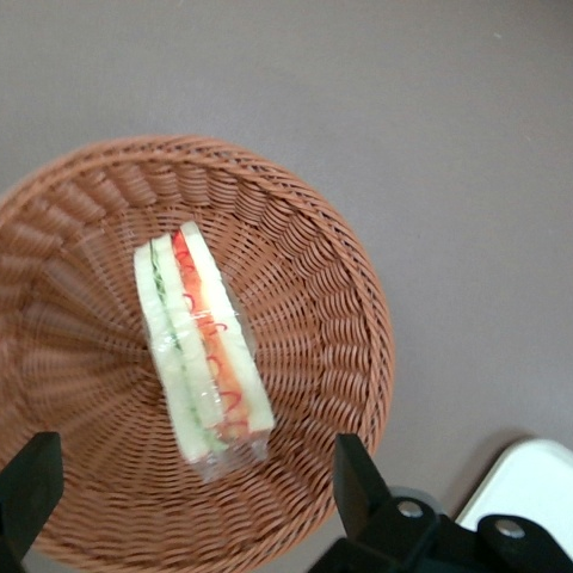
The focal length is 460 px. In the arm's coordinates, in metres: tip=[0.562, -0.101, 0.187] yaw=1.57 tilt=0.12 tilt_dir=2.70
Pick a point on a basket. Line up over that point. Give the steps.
Basket: at (6, 357)
Where the gripper would land: (204, 392)
Offset right in the image ≈ -0.139 m
Offset up in the image ≈ 0.000 m
Image right, in the arm's axes = (cos(yaw), sin(yaw)) = (cos(1.57), sin(1.57)) = (0.001, 1.000)
Image up, in the arm's axes = (-sin(yaw), cos(yaw)) = (-1.000, 0.001)
Move = offset right × image right + offset up × image up = -0.139 × (0.001, 1.000) + 0.000 × (-1.000, 0.001) = (0.000, -0.139) m
Goal = tip + move = (0.562, -0.101) + (0.000, -0.139) = (0.562, -0.240) m
Length of the move = √(0.000² + (-0.139)²) = 0.139 m
Lined up to begin with (within 0.02 m)? 0.139 ≥ 0.02, so no
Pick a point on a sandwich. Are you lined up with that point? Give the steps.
Sandwich: at (201, 352)
Where the gripper would land: (204, 392)
Offset right in the image ≈ -0.001 m
Offset up in the image ≈ 0.017 m
Image right, in the arm's axes = (cos(yaw), sin(yaw)) = (cos(1.57), sin(1.57)) = (0.001, 1.000)
Image up, in the arm's axes = (-sin(yaw), cos(yaw)) = (-1.000, 0.001)
Move = offset right × image right + offset up × image up = -0.001 × (0.001, 1.000) + 0.017 × (-1.000, 0.001) = (-0.017, -0.001) m
Goal = tip + move = (0.562, -0.101) + (-0.017, -0.001) = (0.545, -0.102) m
Length of the move = √((-0.017)² + (-0.001)²) = 0.017 m
Lined up (within 0.02 m)? 0.017 < 0.02, so yes
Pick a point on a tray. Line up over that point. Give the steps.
Tray: at (554, 490)
Where the gripper would land: (204, 392)
Offset right in the image ≈ 0.278 m
Offset up in the image ≈ -0.121 m
Image right, in the arm's axes = (cos(yaw), sin(yaw)) = (cos(1.57), sin(1.57)) = (0.001, 1.000)
Image up, in the arm's axes = (-sin(yaw), cos(yaw)) = (-1.000, 0.001)
Move = offset right × image right + offset up × image up = 0.278 × (0.001, 1.000) + (-0.121) × (-1.000, 0.001) = (0.121, 0.278) m
Goal = tip + move = (0.562, -0.101) + (0.121, 0.278) = (0.683, 0.177) m
Length of the move = √(0.121² + 0.278²) = 0.303 m
Lined up to begin with (within 0.02 m)? 0.303 ≥ 0.02, so no
